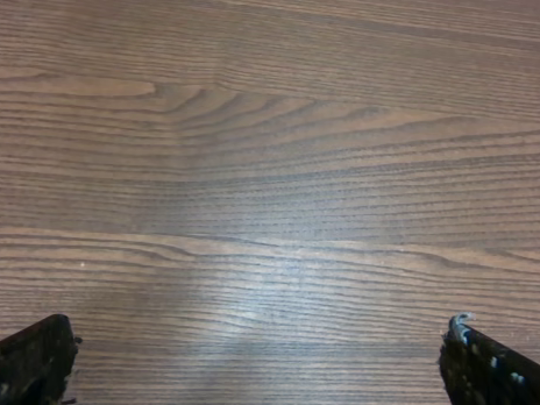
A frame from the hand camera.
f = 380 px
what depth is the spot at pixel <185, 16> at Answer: The depth is 32.5 cm.
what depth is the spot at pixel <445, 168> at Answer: The depth is 32.2 cm.
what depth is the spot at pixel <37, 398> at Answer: The depth is 8.1 cm.
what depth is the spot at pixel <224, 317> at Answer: The depth is 25.9 cm.
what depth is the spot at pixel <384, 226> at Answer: The depth is 29.7 cm.
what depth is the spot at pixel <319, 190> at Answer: The depth is 29.7 cm.
